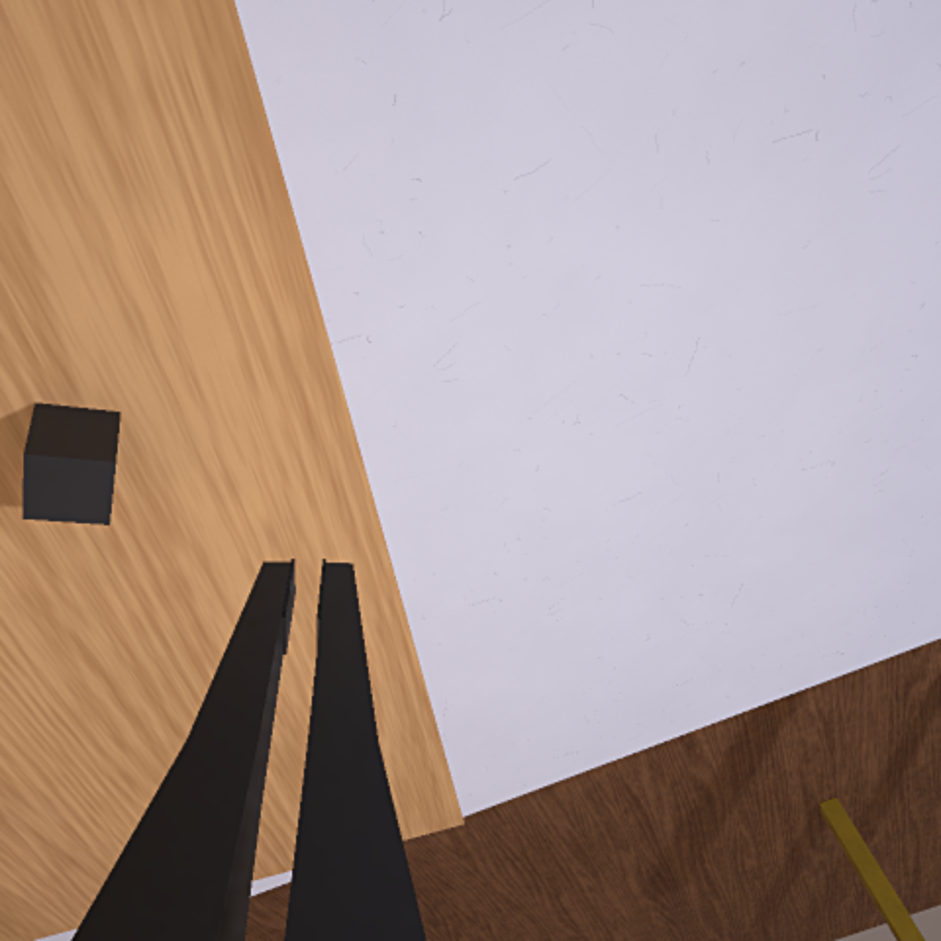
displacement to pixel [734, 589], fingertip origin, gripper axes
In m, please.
0.190 m right, 0.142 m down, 0.218 m forward.
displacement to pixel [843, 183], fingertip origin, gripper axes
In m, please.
0.170 m right, 0.055 m up, 0.159 m forward.
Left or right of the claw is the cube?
Left.
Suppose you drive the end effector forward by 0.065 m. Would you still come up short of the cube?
Yes.
